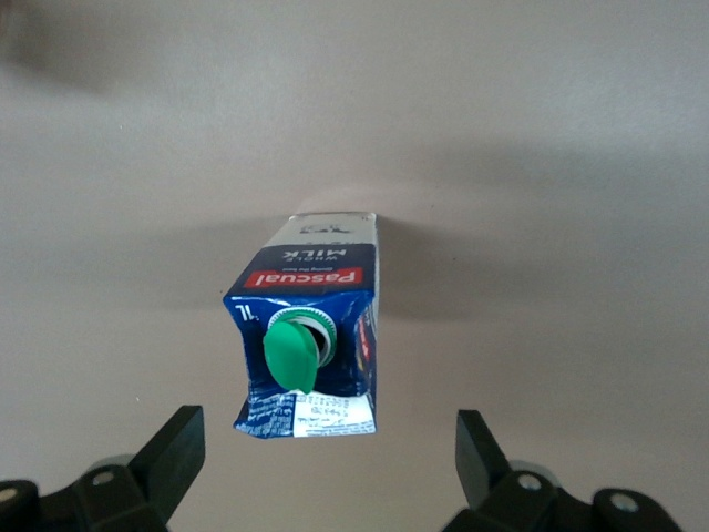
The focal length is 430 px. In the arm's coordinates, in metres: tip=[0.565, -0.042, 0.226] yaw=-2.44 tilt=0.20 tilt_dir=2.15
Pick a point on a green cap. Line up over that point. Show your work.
Green cap: pixel (294, 354)
Where the gripper would land: (336, 391)
Offset right in the picture ≈ -0.017 m
Offset up in the picture ≈ 0.023 m
Picture right, in the arm's axes = (cos(yaw), sin(yaw)) = (cos(-2.44), sin(-2.44)) = (-0.764, -0.645)
Picture up, in the arm's axes = (-sin(yaw), cos(yaw)) = (0.645, -0.764)
Move = offset right · picture right + offset up · picture up = -0.017 · (-0.764, -0.645) + 0.023 · (0.645, -0.764) = (0.028, -0.007) m
New position = tip + move = (0.565, -0.042) + (0.028, -0.007) = (0.593, -0.049) m
Length of the move = √(0.028² + (-0.007)²) = 0.029 m
Lined up before the move (within 0.02 m)? 0.029 ≥ 0.02, so no
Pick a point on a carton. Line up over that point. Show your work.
Carton: pixel (301, 304)
Where the gripper would land: (336, 391)
Offset right in the picture ≈ -0.015 m
Offset up in the picture ≈ 0.039 m
Picture right, in the arm's axes = (cos(yaw), sin(yaw)) = (cos(-2.44), sin(-2.44)) = (-0.764, -0.645)
Picture up, in the arm's axes = (-sin(yaw), cos(yaw)) = (0.645, -0.764)
Move = offset right · picture right + offset up · picture up = -0.015 · (-0.764, -0.645) + 0.039 · (0.645, -0.764) = (0.037, -0.020) m
New position = tip + move = (0.565, -0.042) + (0.037, -0.020) = (0.602, -0.062) m
Length of the move = √(0.037² + (-0.020)²) = 0.042 m
Lined up before the move (within 0.02 m)? 0.042 ≥ 0.02, so no
